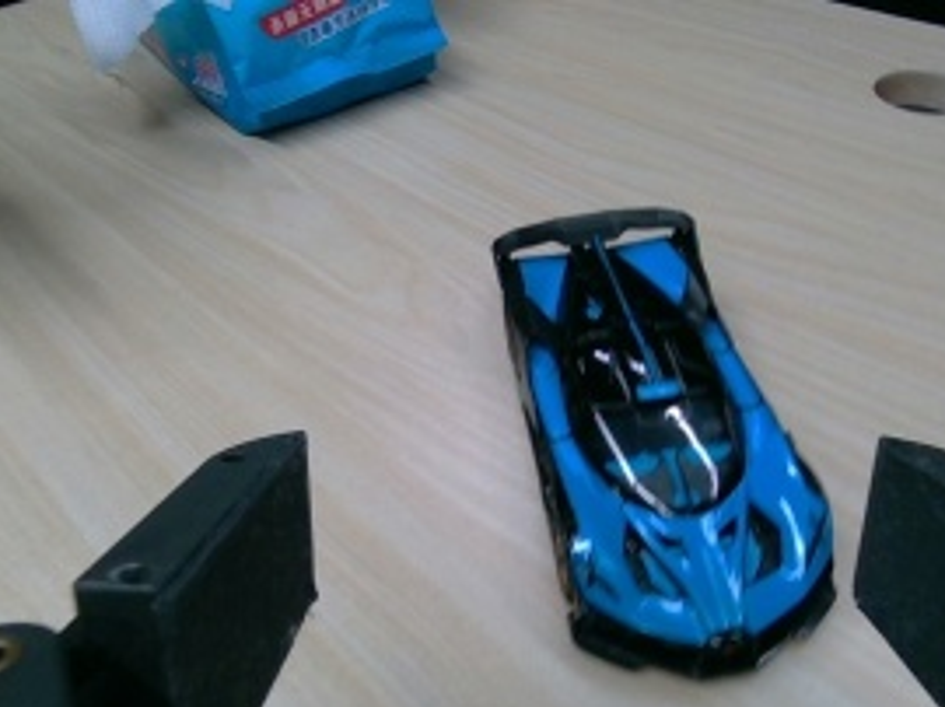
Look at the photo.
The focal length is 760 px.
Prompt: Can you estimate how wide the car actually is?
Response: 6.4cm.

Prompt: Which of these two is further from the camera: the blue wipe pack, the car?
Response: The blue wipe pack.

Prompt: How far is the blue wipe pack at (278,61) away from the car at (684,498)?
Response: 29.7cm.

